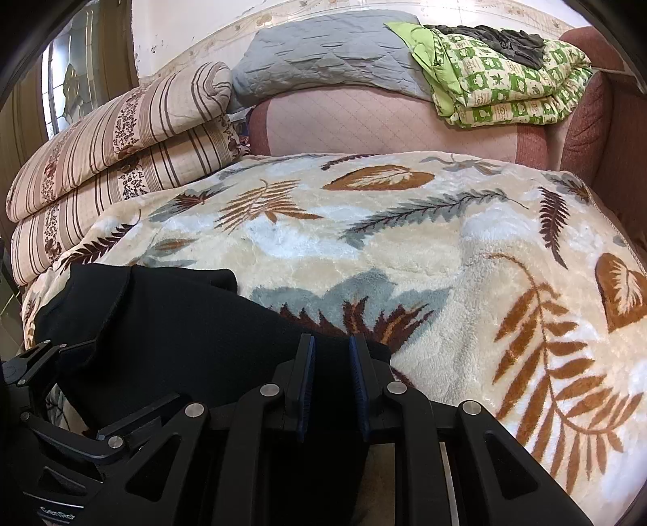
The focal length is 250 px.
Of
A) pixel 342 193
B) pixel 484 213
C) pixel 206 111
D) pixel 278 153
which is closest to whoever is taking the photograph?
pixel 484 213

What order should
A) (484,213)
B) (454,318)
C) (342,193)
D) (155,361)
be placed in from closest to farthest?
(155,361) → (454,318) → (484,213) → (342,193)

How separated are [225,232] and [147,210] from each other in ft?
0.897

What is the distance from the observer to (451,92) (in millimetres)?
345

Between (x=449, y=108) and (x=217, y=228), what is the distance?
48.3 centimetres

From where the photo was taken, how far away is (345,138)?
0.528 meters

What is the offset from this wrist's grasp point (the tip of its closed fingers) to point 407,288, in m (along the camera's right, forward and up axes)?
(0.055, 0.046, 0.030)

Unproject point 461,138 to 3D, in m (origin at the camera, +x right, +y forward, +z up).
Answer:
(0.288, 0.427, 0.306)

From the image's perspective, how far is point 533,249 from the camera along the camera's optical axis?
0.472ft

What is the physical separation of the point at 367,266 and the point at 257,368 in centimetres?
12.0

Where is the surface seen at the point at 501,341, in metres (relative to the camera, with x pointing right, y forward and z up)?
(0.093, 0.109, -0.034)

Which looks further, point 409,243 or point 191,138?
point 191,138

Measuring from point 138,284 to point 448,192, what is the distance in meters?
0.345

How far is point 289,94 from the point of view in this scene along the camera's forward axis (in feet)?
1.731

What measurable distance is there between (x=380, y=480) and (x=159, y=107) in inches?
24.52

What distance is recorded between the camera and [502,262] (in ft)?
0.457

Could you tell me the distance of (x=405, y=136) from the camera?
1.561ft

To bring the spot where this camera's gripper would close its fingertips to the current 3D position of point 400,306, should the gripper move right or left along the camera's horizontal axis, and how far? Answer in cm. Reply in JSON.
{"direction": "right", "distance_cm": 4.7}

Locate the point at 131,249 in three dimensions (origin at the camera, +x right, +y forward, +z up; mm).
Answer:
(-295, 282, 45)

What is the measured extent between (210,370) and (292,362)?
0.045 meters

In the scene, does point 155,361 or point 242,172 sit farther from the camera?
point 242,172

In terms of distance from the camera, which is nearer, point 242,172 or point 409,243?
point 409,243

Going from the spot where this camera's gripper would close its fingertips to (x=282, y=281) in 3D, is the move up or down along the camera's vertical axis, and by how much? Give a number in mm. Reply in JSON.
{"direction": "up", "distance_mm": 35}

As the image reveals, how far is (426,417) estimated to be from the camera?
0.062 meters

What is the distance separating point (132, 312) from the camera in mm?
127

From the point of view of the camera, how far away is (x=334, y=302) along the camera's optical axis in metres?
0.174

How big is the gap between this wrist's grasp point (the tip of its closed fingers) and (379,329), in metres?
0.040
